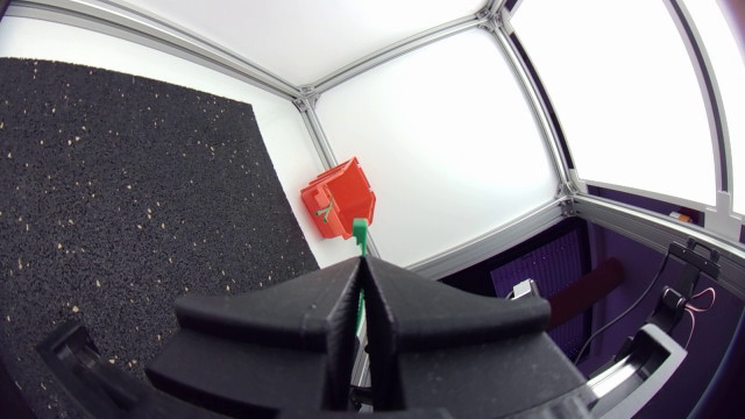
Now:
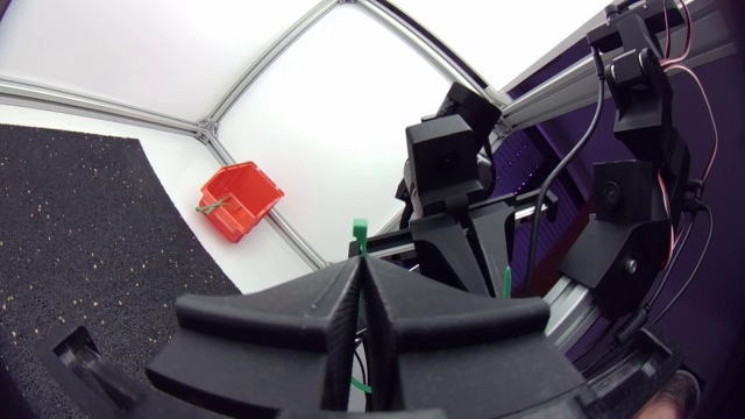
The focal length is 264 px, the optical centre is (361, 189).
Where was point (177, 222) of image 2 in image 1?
[289, 219]
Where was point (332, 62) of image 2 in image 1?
[454, 84]
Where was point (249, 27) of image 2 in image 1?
[393, 18]
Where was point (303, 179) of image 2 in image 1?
[390, 184]
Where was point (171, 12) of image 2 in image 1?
out of view
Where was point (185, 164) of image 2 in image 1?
[287, 138]
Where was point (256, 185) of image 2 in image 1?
[355, 185]
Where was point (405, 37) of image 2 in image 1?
[525, 90]
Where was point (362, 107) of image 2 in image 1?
[467, 141]
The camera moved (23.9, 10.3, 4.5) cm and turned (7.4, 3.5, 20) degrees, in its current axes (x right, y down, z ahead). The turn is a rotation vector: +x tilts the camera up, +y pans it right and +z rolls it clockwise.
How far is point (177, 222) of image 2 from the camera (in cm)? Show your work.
In image 1: (289, 219)
Lens distortion: too large to triangulate
Estimated depth ≈ 43.5 cm
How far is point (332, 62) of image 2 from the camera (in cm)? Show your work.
In image 1: (454, 84)
Lens distortion: too large to triangulate
Estimated depth ≈ 80.7 cm
